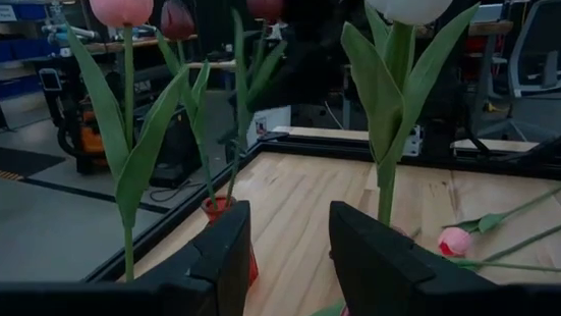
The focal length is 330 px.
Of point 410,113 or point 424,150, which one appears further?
point 424,150

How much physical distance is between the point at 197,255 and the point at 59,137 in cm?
331.7

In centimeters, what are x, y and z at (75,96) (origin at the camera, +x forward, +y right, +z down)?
(333.8, -214.5, -64.5)

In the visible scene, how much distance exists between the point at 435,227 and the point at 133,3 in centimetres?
45.2

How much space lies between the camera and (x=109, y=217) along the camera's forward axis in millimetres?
2048

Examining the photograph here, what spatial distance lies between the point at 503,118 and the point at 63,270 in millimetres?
3439

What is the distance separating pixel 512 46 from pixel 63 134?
12.005 ft

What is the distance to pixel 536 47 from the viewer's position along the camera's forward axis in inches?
96.17

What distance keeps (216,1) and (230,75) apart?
129.3cm

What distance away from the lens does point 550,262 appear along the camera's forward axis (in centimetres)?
39.4

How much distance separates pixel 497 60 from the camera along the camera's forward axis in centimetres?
250.6

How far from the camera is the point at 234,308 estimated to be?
7.5 cm

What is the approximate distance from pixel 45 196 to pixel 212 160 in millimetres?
1272

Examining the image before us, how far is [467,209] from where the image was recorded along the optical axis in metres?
0.502

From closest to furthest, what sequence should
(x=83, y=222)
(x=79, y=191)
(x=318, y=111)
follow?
(x=83, y=222) → (x=79, y=191) → (x=318, y=111)

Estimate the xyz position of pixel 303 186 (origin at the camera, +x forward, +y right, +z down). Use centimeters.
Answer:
(59.9, 4.1, 5.1)

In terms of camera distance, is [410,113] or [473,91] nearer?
[410,113]

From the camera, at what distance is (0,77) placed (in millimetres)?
4032

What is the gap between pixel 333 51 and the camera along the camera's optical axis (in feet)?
1.022

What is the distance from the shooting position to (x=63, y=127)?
276.1 centimetres

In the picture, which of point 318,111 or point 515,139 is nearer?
point 515,139

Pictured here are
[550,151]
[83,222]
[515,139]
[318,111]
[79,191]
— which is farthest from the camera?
[318,111]

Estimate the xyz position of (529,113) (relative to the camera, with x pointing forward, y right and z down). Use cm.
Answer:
(325.6, 239.0, -42.4)
